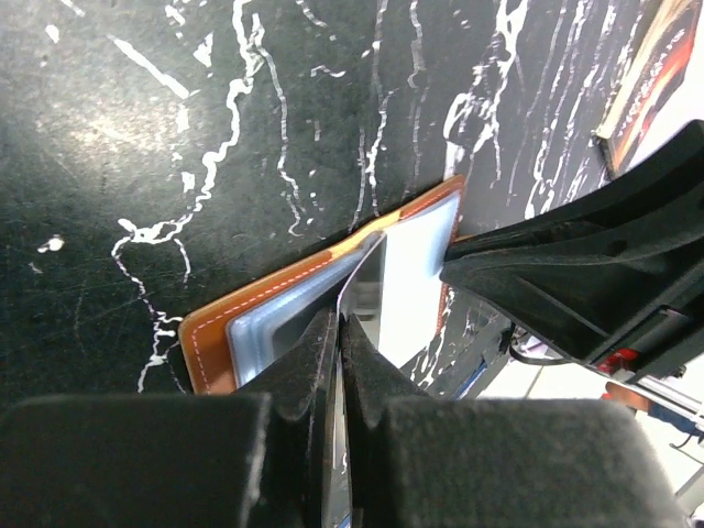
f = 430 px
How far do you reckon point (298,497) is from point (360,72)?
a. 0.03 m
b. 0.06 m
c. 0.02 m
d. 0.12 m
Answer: d. 0.12 m
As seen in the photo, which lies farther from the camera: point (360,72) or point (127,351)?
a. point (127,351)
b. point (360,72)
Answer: b. point (360,72)
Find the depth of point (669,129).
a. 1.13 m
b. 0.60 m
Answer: b. 0.60 m
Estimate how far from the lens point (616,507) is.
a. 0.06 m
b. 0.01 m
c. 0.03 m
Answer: c. 0.03 m
